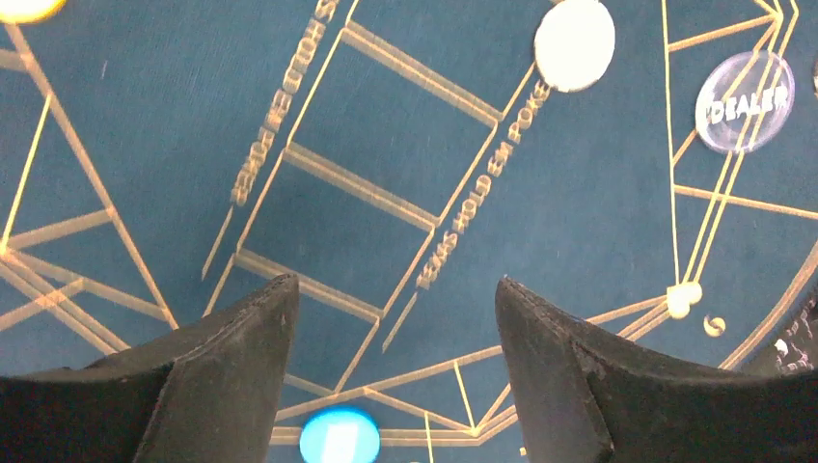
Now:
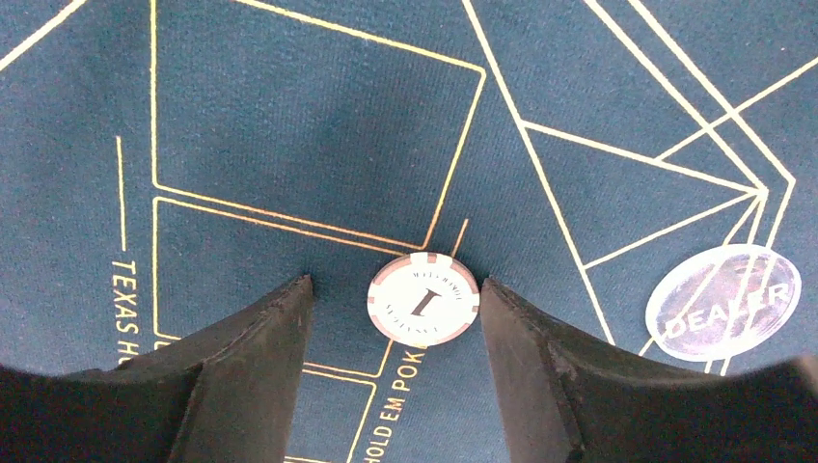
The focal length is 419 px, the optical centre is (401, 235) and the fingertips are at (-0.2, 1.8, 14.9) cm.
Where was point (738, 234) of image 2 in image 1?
[764, 45]
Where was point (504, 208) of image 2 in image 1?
out of view
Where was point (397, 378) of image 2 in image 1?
[516, 120]
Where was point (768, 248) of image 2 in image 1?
[779, 57]
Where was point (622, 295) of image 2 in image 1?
[685, 79]
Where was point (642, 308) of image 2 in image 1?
[696, 95]
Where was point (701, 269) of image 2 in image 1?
[739, 64]
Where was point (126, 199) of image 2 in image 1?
out of view
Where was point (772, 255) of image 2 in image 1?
[781, 61]
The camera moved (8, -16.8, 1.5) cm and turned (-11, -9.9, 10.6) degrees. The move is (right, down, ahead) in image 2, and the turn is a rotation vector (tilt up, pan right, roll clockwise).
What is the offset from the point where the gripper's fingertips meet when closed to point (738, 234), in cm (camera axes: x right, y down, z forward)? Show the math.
Same point in image 1: (764, 45)
Lens distortion: small
Without the rotation = (764, 45) rotated by (11, 9.9, -10.6) degrees = (921, -218)
Disparity in y = -218 − 234 = -452 px
Pixels from centre = -218 − 235 = -453 px
Depth = (focal length × move down − pixels from centre × move ahead) ÷ disparity = (419 × (-16.8) − (-453) × 1.5) ÷ (-452) = (-7039.2 − (-679.5)) ÷ (-452) = -6359.7 ÷ (-452) = 14.1 cm
Right of the camera ≈ 11.5 cm
Down from the camera ≈ 0.0 cm
Offset = (right, down, depth) − fingertips = (11.5, 0.0, 14.1) − (-0.2, 1.8, 14.9) = (11.7, -1.8, -0.8) cm
Between the fingers? no
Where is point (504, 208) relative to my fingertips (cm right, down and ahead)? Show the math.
Same point in image 1: out of view, so can't triangulate
Depth by eye ≈ 13.4 cm
Right of the camera = (x − centre x) × depth ÷ focal length = (504 − 401) × 13.4 ÷ 419 = 3.3 cm
Down from the camera = (y − centre y) × depth ÷ focal length = (208 − 235) × 13.4 ÷ 419 = -0.9 cm
Offset = (right, down, depth) − fingertips = (3.3, -0.9, 13.4) − (-0.2, 1.8, 14.9) = (3.5, -2.7, -1.5) cm
Between the fingers? no
